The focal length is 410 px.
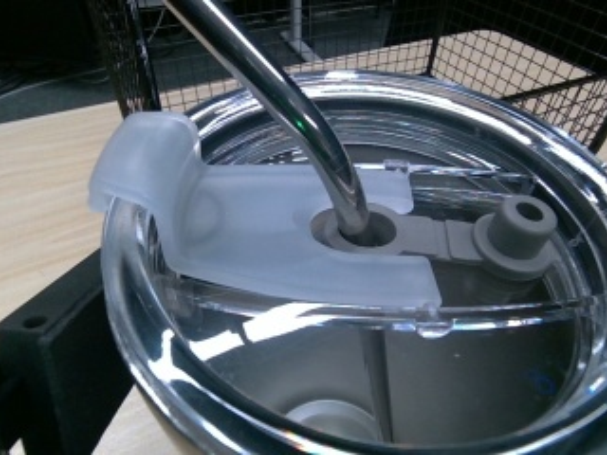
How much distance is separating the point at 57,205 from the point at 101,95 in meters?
1.624

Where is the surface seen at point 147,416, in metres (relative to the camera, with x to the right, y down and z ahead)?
(-0.074, 0.090, 0.199)

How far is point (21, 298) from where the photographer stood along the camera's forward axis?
0.248m

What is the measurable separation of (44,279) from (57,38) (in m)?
1.712

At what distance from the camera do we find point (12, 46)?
5.392ft

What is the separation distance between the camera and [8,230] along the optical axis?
289 mm

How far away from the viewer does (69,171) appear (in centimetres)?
33.6

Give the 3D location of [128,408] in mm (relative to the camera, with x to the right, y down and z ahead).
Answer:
(-84, 87, 202)

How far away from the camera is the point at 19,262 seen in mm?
268

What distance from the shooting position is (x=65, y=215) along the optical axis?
0.299 metres

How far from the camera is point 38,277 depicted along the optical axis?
259 mm

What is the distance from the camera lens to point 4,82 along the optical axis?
1756 millimetres

